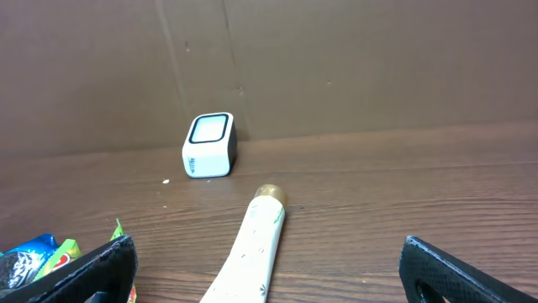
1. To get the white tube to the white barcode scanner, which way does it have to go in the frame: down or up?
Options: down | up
up
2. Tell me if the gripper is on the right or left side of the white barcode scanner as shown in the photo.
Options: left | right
right
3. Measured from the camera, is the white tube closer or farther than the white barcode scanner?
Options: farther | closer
closer
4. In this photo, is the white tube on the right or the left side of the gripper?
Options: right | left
left
